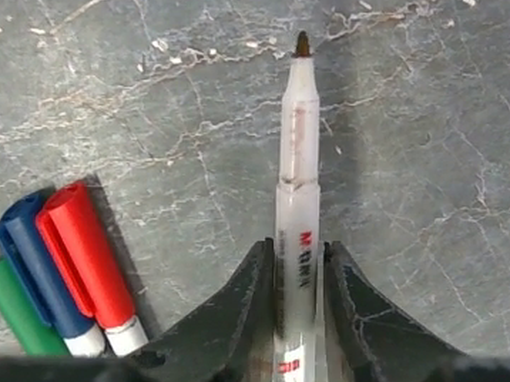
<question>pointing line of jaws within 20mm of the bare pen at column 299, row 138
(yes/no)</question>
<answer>no</answer>
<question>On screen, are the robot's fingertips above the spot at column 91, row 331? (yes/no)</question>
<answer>yes</answer>
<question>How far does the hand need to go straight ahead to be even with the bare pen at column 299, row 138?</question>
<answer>8mm</answer>
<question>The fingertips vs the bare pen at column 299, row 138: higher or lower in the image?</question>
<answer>lower</answer>
